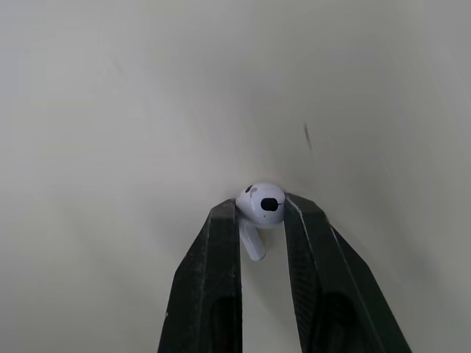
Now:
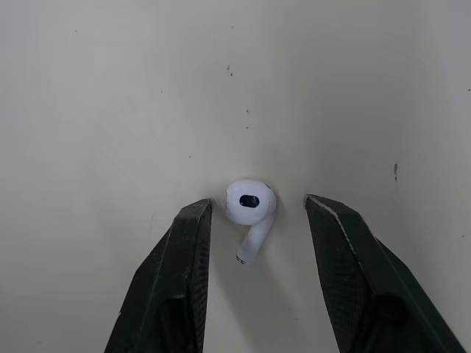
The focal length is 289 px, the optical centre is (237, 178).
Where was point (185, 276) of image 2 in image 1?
on the gripper
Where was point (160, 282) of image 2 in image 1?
on the gripper
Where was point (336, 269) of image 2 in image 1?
on the gripper
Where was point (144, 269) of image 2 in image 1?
on the gripper
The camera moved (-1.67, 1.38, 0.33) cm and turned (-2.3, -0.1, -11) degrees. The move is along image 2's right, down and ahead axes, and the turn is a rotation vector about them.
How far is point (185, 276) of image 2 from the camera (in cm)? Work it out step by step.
In image 1: it moves with the camera, so can't triangulate
Depth by eye ≈ 6.2 cm
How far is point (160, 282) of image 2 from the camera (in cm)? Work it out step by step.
In image 1: it moves with the camera, so can't triangulate
Depth by eye ≈ 6.2 cm
